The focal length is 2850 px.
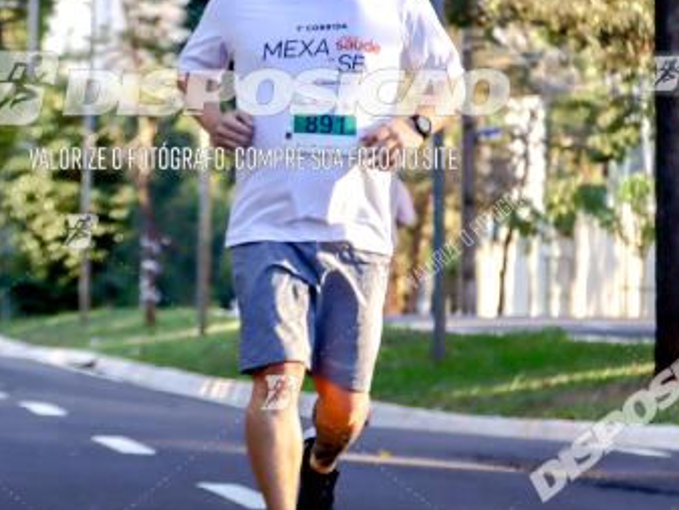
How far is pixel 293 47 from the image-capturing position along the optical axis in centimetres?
818

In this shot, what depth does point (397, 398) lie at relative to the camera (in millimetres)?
24082

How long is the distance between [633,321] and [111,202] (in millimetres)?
16252

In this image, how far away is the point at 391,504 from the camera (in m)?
11.3

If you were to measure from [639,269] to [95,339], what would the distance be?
55.1 feet

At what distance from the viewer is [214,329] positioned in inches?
1480

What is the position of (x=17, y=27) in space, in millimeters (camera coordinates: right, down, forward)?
(-7185, -5070, 63239)

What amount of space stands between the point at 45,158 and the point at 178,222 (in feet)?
81.7

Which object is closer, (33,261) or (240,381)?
(240,381)

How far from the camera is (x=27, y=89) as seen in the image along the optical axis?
163 ft

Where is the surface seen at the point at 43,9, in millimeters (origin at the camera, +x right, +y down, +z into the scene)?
(-6614, -5485, 63360)

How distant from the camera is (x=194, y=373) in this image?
30385 mm

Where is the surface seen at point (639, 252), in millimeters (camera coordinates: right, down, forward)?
(5324, -40, 50760)

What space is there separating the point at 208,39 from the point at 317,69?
36 centimetres

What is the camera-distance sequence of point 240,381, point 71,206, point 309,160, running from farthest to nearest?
1. point 71,206
2. point 240,381
3. point 309,160

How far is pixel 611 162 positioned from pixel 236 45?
4051cm

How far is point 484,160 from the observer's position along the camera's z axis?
2253 inches

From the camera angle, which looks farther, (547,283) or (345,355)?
(547,283)

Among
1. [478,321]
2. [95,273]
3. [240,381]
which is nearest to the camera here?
[240,381]

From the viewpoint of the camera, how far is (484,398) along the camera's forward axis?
2313 centimetres

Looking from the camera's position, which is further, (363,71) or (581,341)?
(581,341)

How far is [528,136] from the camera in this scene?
5071 centimetres

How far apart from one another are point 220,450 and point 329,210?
21.4ft
